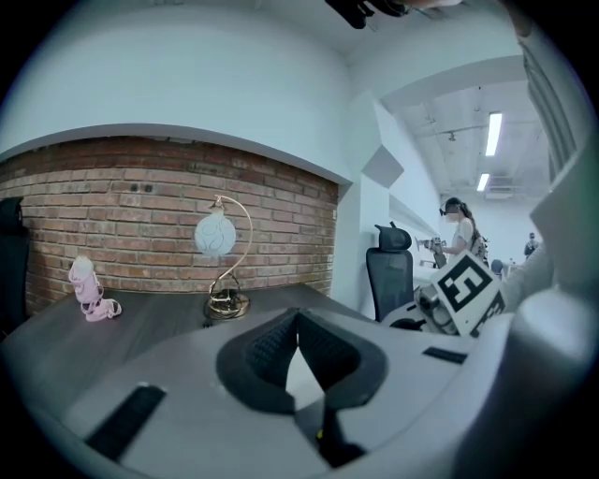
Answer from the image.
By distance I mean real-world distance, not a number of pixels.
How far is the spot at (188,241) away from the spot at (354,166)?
1025 millimeters
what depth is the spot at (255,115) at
493 millimeters
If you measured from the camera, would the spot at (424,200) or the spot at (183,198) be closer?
The spot at (183,198)
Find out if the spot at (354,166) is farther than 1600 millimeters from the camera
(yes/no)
No
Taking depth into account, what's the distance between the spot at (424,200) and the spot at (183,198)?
3183 millimeters
